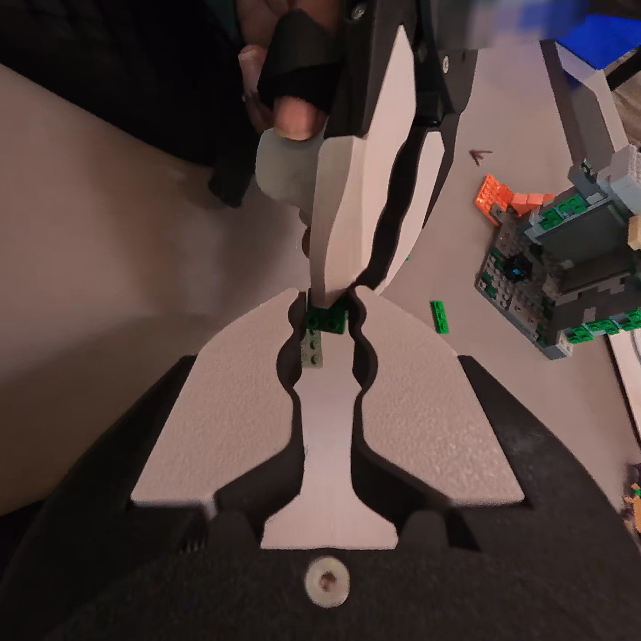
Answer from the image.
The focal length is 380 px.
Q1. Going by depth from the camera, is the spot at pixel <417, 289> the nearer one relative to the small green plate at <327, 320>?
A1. No.

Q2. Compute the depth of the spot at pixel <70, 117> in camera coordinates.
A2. 7.5 inches.

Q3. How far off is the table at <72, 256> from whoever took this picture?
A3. 6.7 inches.

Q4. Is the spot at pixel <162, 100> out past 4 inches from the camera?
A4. Yes.

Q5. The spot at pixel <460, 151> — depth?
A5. 13.8 inches.

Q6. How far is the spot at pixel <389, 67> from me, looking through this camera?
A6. 4.6 inches.

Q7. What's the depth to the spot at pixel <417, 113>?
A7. 6.3 inches.

